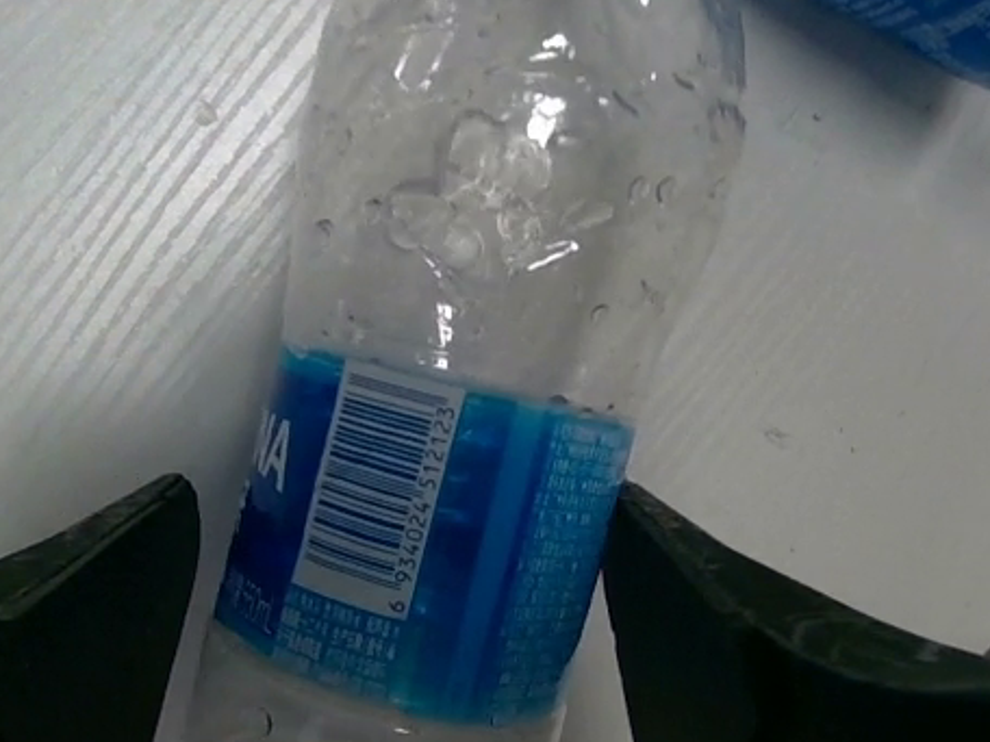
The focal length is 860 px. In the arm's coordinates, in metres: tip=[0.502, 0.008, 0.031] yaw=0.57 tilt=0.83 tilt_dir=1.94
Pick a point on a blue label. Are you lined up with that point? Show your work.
Blue label: at (415, 549)
Spot straight below the gripper: (396, 496)
Error right in the image ≈ -0.003 m
Error up in the image ≈ -0.001 m
Image right, in the arm's axes = (cos(yaw), sin(yaw)) = (cos(0.57), sin(0.57)) = (0.842, 0.540)
Image up, in the arm's axes = (-sin(yaw), cos(yaw)) = (-0.540, 0.842)
Move = error right * image right + error up * image up = -0.003 * (0.842, 0.540) + (-0.001) * (-0.540, 0.842) = (-0.002, -0.002) m
Target = tip + move = (0.502, 0.008) + (-0.002, -0.002) = (0.500, 0.006) m
Length of the move = sqrt((-0.002)^2 + (-0.002)^2) = 0.003 m
Lined up (within 0.02 m)? 0.003 < 0.02, so yes
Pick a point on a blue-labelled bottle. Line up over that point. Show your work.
Blue-labelled bottle: at (522, 144)
Spot straight below the gripper: (396, 496)
Error right in the image ≈ 0.016 m
Error up in the image ≈ 0.058 m
Image right, in the arm's axes = (cos(yaw), sin(yaw)) = (cos(0.57), sin(0.57)) = (0.842, 0.540)
Image up, in the arm's axes = (-sin(yaw), cos(yaw)) = (-0.540, 0.842)
Move = error right * image right + error up * image up = 0.016 * (0.842, 0.540) + 0.058 * (-0.540, 0.842) = (-0.018, 0.057) m
Target = tip + move = (0.502, 0.008) + (-0.018, 0.057) = (0.484, 0.065) m
Length of the move = sqrt((-0.018)^2 + 0.057^2) = 0.060 m
Lined up before the move (within 0.02 m)? 0.060 >= 0.02, so no
